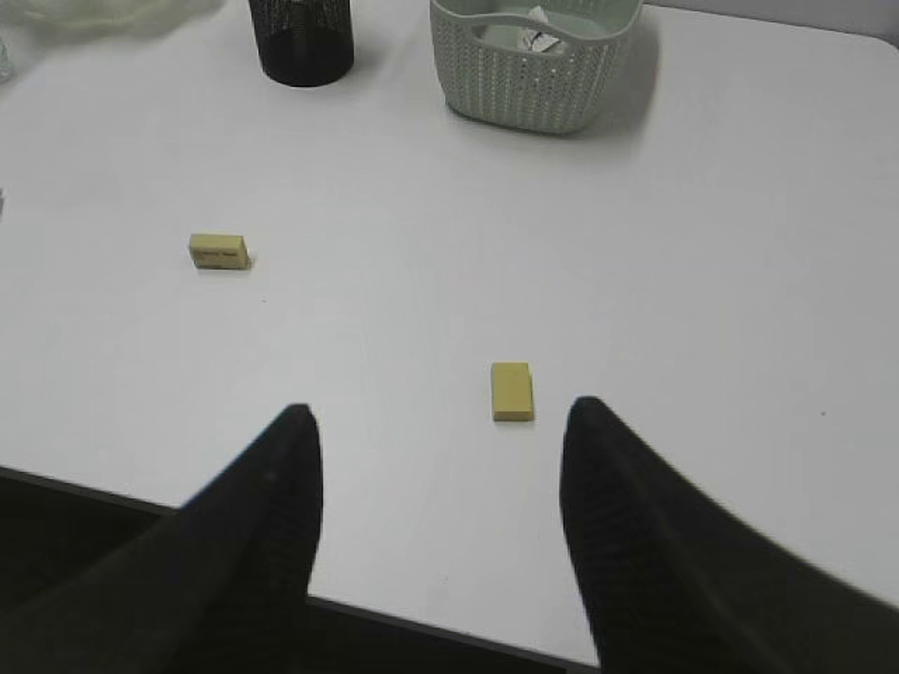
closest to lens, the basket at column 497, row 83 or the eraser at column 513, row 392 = The eraser
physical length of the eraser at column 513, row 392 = 0.033 m
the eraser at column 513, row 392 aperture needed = 0.021 m
